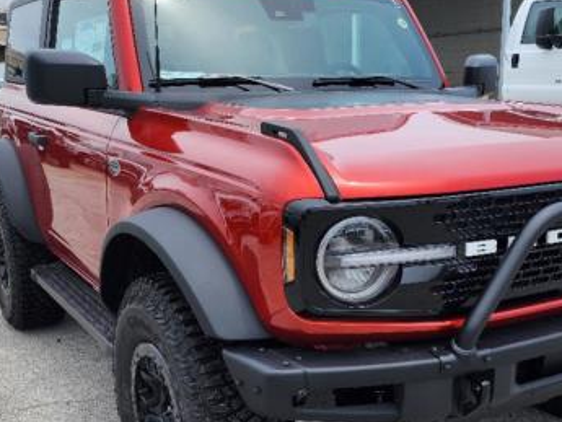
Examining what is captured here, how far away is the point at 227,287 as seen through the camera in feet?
6.94

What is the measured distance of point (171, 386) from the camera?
2372mm

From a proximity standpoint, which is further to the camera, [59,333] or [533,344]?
[59,333]

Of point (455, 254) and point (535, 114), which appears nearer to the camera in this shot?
point (455, 254)

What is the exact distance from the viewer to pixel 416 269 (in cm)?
204

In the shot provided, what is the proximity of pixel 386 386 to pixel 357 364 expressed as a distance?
0.48ft

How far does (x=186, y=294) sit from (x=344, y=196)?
533mm

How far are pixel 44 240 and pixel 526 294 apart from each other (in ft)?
8.89

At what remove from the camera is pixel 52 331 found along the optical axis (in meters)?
4.79

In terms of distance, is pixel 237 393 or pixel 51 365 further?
pixel 51 365

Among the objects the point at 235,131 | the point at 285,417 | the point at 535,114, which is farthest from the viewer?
the point at 535,114

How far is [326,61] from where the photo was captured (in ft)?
11.3

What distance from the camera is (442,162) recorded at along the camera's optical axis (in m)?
2.11

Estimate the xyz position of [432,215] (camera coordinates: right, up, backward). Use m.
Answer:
(0.38, -0.01, -2.02)

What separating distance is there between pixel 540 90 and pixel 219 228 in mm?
7939

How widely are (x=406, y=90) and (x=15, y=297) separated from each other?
8.30 ft

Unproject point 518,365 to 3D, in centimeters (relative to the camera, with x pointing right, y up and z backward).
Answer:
(65, -42, -214)

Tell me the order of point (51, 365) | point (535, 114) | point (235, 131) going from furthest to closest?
point (51, 365) → point (535, 114) → point (235, 131)

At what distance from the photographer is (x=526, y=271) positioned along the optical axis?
218 centimetres

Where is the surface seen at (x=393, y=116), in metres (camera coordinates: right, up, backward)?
(0.37, 0.31, -2.67)

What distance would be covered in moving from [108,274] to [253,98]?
0.82 meters

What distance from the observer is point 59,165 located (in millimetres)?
3713

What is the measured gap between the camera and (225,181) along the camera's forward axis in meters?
2.22
